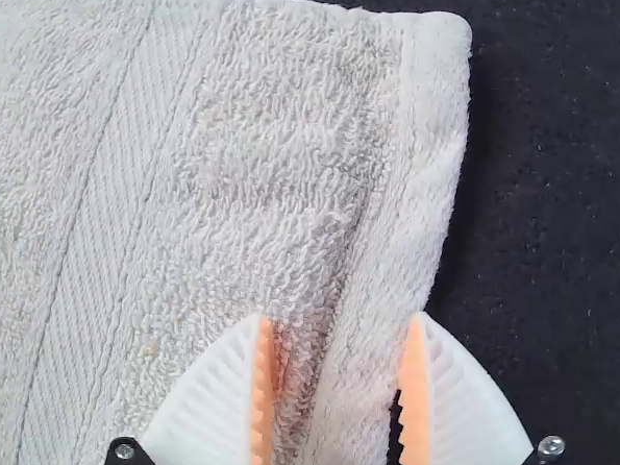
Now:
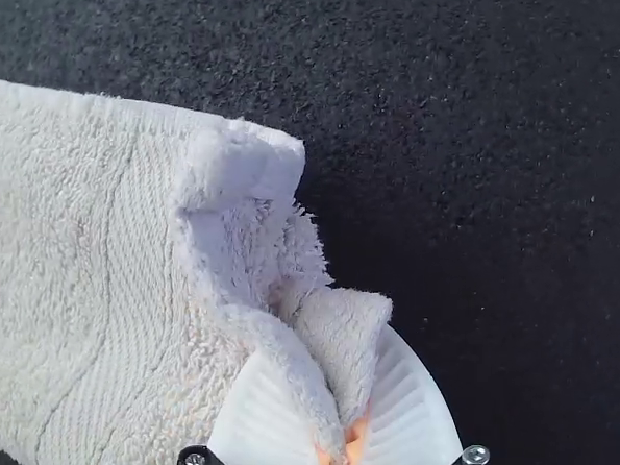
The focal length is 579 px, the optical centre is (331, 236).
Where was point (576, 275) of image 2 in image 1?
out of view
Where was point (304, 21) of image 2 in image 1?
out of view
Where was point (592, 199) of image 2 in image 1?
out of view
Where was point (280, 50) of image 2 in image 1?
out of view
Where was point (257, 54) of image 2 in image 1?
out of view
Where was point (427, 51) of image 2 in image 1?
out of view
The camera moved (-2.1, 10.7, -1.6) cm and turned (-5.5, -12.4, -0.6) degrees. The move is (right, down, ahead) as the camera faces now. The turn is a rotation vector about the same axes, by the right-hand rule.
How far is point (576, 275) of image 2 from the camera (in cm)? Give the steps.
In image 1: out of view, so can't triangulate
Depth by eye ≈ 11.2 cm
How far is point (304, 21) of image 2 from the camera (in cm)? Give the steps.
In image 1: out of view, so can't triangulate
Depth by eye ≈ 13.5 cm
